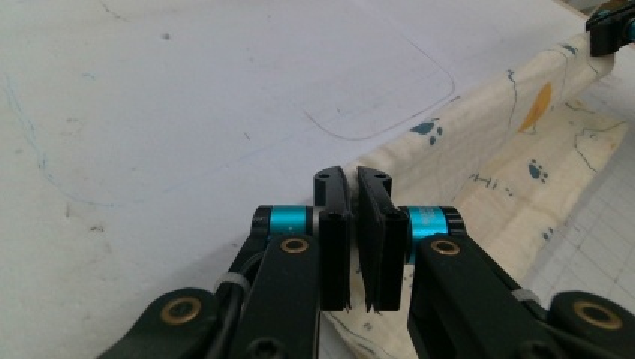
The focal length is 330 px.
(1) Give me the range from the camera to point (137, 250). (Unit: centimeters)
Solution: 13.5 centimeters
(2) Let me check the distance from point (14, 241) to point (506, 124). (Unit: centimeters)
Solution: 24.3 centimeters
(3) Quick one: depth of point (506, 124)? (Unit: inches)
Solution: 7.4 inches
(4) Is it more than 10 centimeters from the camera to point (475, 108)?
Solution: yes
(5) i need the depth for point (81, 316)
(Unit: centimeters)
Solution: 11.7 centimeters
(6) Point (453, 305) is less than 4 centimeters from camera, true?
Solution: no
